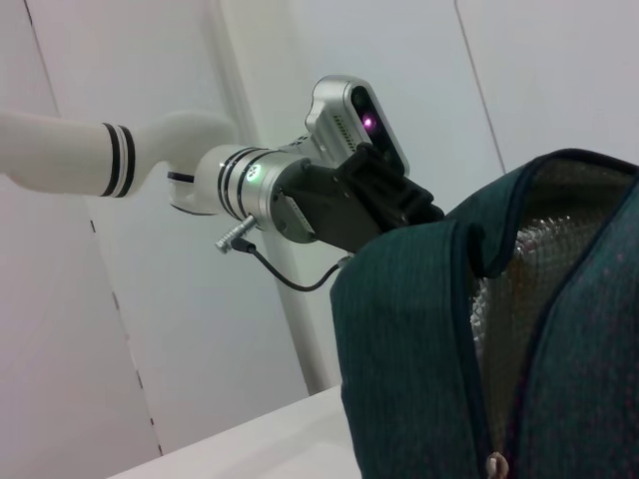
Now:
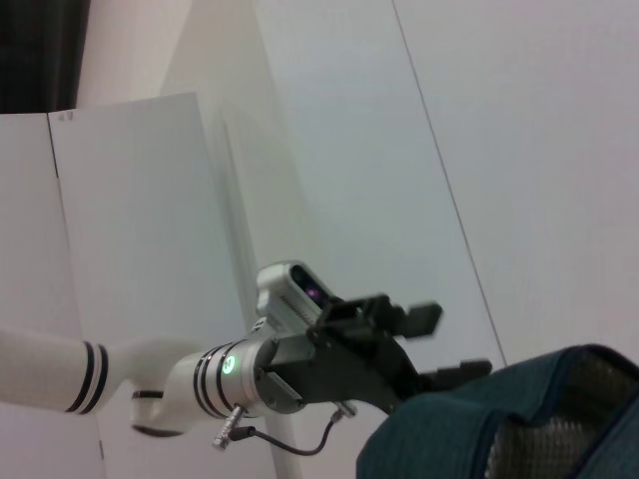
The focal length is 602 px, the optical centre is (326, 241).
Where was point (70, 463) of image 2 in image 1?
[86, 307]
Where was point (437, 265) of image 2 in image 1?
[440, 86]
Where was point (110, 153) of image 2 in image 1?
out of view
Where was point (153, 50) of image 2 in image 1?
out of view
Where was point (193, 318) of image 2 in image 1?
hidden
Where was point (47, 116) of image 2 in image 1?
out of view
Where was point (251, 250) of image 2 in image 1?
[244, 92]
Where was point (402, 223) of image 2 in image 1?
[403, 42]
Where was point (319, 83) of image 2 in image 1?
out of view
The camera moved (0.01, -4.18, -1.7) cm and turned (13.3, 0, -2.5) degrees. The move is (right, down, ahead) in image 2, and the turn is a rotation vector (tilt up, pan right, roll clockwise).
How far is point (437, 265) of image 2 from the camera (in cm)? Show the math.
Same point in image 1: (440, 86)
Lens distortion: small
Corrected for the turn = (440, 86) rotated by (-13.3, 0, 2.5) degrees = (440, 234)
Disparity in y = 234 - 265 = -31 px
Pixels from centre = 234 - 241 = -7 px
Depth = (focal length * move down - pixels from centre * move ahead) / disparity = (602 * (-4.18) - (-7) * (-1.7)) / (-31) = (-2516.36 - 11.9) / (-31) = -2528.26 / (-31) = 81.6 cm
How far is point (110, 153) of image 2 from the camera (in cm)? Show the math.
Same point in image 1: out of view, so can't triangulate
Depth ~ 144.3 cm
